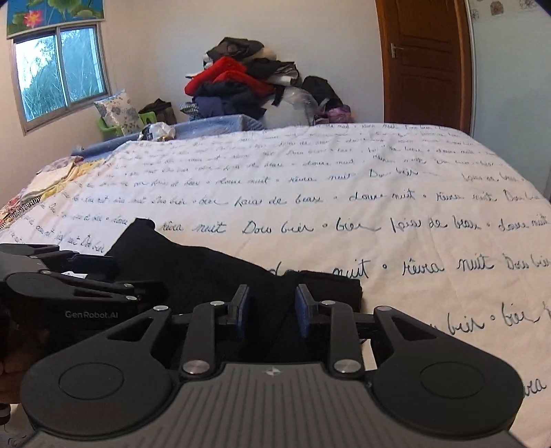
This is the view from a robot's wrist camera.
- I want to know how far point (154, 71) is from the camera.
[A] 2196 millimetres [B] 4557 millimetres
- [A]
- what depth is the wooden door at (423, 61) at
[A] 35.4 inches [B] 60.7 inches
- [B]
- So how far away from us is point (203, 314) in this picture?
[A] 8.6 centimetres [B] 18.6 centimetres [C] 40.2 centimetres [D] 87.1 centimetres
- [A]
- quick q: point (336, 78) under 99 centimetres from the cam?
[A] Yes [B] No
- [B]
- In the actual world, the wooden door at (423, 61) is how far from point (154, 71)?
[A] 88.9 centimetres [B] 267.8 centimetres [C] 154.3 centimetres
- [B]
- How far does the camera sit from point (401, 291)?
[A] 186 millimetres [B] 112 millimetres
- [A]
